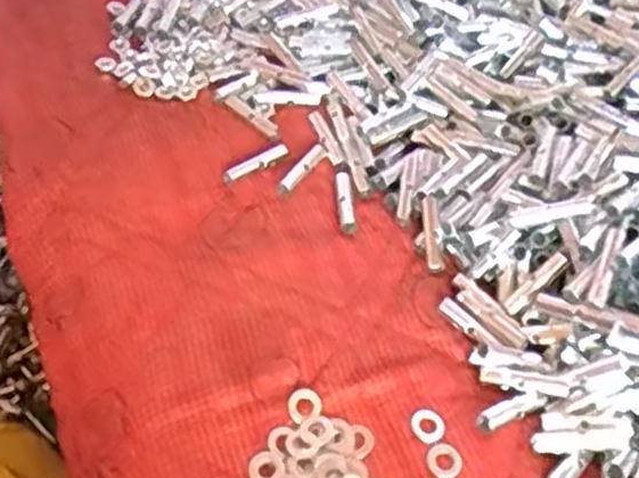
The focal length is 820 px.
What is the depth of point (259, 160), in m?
0.499
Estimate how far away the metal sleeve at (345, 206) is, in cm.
49.1
